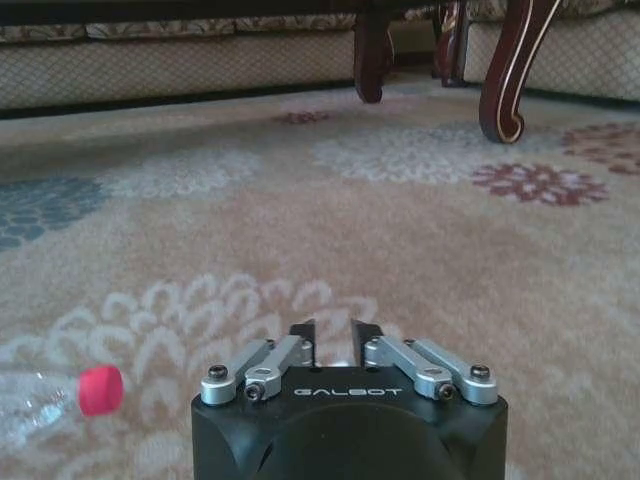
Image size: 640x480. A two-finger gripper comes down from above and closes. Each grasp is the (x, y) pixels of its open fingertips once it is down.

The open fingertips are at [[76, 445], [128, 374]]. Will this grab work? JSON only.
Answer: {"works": true}

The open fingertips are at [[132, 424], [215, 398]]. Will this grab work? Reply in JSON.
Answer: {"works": false, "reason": "misses"}

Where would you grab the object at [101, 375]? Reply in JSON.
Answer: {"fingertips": [[75, 413], [137, 403]]}

